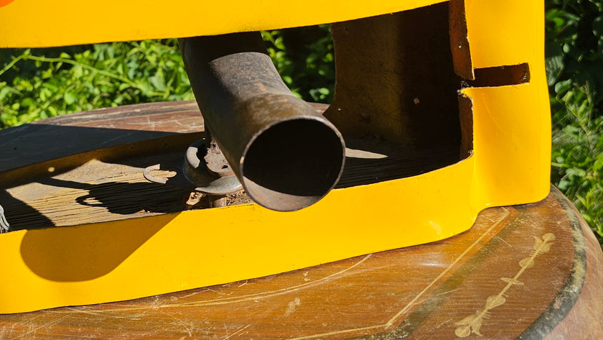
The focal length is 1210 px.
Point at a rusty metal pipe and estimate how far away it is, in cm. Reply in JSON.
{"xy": [261, 121], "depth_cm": 61.7}
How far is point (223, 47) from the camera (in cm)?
73.2
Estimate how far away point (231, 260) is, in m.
0.756
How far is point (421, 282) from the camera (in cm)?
75.3
